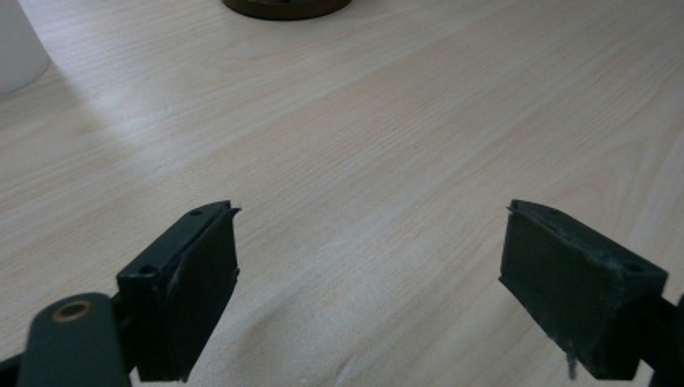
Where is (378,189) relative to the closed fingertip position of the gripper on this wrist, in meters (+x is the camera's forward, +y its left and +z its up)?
(0.041, -0.006, 0.009)

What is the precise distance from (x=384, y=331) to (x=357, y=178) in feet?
0.22

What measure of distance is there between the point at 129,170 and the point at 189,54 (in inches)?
3.78

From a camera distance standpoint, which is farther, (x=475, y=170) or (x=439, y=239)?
(x=475, y=170)

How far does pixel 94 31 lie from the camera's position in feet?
0.75

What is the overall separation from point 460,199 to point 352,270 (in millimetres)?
59

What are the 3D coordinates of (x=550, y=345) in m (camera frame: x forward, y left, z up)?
(0.115, -0.069, -0.051)

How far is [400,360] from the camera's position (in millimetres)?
111

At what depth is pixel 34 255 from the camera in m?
0.13

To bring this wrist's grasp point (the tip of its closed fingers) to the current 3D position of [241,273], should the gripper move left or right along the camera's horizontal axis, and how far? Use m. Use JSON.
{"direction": "left", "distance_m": 0.047}

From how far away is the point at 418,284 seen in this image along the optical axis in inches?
5.02

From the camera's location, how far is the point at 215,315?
83 millimetres

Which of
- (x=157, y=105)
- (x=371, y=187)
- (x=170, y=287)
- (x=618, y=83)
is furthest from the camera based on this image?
(x=618, y=83)

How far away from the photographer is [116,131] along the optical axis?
0.564ft

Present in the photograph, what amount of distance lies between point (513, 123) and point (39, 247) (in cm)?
22.0

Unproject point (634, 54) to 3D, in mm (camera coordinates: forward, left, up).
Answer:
(230, -194, 93)

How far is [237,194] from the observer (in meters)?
0.15

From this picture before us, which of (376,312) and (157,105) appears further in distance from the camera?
(157,105)

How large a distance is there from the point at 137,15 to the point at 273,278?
22.8 centimetres

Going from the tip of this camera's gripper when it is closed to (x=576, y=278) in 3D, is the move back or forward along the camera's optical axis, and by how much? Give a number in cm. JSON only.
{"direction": "back", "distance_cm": 4.4}

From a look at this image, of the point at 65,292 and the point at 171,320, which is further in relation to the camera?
the point at 65,292

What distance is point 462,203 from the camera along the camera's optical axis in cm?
15.1

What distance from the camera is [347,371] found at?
10.9 centimetres

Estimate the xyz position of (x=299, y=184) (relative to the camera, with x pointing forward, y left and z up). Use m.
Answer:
(0.155, 0.019, 0.004)

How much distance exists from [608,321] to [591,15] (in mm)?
290

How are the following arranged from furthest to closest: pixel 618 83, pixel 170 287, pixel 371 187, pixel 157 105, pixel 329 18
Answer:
1. pixel 329 18
2. pixel 618 83
3. pixel 157 105
4. pixel 371 187
5. pixel 170 287

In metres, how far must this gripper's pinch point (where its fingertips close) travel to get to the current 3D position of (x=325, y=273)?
0.03
